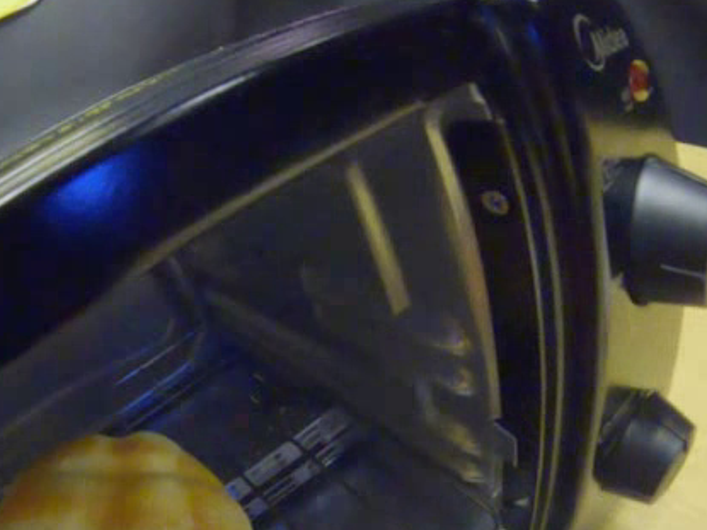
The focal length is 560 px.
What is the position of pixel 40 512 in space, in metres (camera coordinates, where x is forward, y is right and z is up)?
(0.088, -0.062, -0.057)

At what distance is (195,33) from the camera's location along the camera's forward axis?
0.563 metres

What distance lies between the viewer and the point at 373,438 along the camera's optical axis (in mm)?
231

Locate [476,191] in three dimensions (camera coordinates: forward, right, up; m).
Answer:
(0.107, 0.025, 0.017)

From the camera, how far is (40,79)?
462 mm

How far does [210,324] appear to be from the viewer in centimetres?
32.1

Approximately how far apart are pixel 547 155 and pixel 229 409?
0.786 feet

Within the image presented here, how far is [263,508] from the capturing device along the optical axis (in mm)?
219

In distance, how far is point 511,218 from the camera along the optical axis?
0.343 feet

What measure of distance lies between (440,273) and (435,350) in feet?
0.106

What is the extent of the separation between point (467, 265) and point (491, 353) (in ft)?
0.088

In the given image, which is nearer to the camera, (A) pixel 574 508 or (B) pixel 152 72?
(A) pixel 574 508

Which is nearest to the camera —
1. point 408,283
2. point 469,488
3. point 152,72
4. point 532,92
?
point 532,92

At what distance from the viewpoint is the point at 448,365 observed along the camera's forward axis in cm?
15.1

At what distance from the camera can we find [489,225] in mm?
110

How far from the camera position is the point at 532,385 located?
12.6 cm

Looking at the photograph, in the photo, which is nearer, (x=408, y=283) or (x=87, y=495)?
(x=87, y=495)

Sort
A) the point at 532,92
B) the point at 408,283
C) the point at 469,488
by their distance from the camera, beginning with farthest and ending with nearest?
1. the point at 469,488
2. the point at 408,283
3. the point at 532,92

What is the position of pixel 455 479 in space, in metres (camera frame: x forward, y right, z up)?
(0.181, 0.042, -0.081)

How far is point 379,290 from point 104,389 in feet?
0.699

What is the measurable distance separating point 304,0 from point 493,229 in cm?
67.6

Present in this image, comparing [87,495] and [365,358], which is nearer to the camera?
[87,495]

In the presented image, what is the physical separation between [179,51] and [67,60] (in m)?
0.124
